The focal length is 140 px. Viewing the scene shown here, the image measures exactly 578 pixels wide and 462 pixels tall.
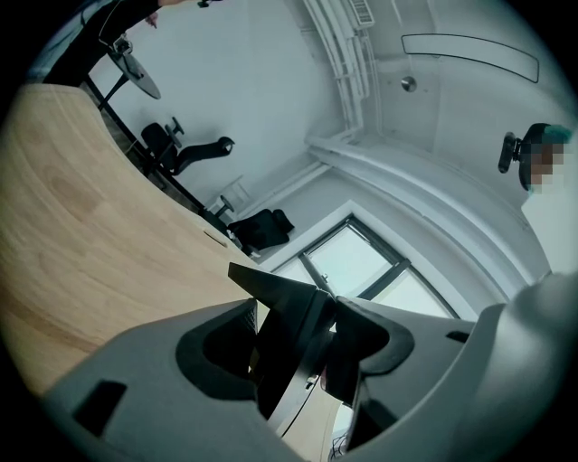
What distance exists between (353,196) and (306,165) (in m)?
1.083

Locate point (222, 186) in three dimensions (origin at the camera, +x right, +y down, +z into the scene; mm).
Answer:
(-992, -657, 1873)

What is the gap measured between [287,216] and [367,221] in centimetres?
105.8

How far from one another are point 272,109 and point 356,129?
49.79 inches

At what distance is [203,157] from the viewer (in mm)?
1220

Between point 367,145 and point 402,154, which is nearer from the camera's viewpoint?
point 402,154

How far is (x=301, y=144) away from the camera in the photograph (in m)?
1.992

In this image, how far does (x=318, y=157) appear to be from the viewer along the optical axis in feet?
6.401

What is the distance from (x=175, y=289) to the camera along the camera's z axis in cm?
20.8

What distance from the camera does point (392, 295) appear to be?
1140 mm

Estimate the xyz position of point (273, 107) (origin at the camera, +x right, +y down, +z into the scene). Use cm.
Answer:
(-21.6, -166.8, 147.2)

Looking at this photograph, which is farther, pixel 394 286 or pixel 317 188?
pixel 317 188

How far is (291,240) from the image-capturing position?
1.639m

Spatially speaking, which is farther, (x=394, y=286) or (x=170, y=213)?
(x=394, y=286)

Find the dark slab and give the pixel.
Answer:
(287, 344)

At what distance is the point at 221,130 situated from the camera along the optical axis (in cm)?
140.4

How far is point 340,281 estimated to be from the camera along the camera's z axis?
1.463 meters

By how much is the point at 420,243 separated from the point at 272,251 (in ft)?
5.193
